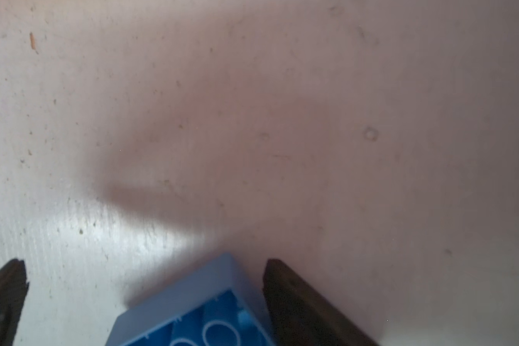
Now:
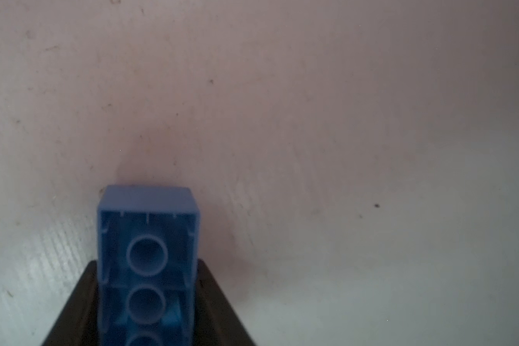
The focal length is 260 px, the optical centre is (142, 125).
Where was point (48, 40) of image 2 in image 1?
[281, 148]
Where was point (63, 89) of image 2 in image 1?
[277, 195]
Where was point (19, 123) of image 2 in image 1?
[222, 206]
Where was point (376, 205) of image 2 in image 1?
out of view
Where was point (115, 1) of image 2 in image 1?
[368, 137]
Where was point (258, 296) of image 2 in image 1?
out of view
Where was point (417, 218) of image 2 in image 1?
out of view
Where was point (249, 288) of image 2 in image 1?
out of view
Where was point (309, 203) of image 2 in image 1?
out of view
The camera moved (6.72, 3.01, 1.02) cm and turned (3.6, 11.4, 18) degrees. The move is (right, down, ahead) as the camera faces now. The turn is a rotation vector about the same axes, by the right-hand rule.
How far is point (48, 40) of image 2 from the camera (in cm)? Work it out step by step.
Match in image 1: (281, 148)
Lens distortion: small
Without the rotation = (281, 148) rotated by (-3.6, -11.4, -18) degrees = (224, 129)
Parallax in x = 224 − 48 = 176 px
Pixels from centre = 224 − 142 = 82 px
Depth = (focal length × move right − pixels from centre × move ahead) ÷ parallax = (260 × 6.72 − 82 × 1.02) ÷ 176 = (1747.2 − 83.64) ÷ 176 = 1663.56 ÷ 176 = 9.5 cm
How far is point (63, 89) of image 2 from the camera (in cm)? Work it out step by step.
Match in image 1: (277, 195)
Lens distortion: small
Without the rotation = (277, 195) rotated by (-3.6, -11.4, -18) degrees = (235, 171)
Parallax in x = 235 − 63 = 172 px
Pixels from centre = 235 − 142 = 93 px
Depth = (focal length × move right − pixels from centre × move ahead) ÷ parallax = (260 × 6.72 − 93 × 1.02) ÷ 172 = (1747.2 − 94.86) ÷ 172 = 1652.34 ÷ 172 = 9.6 cm
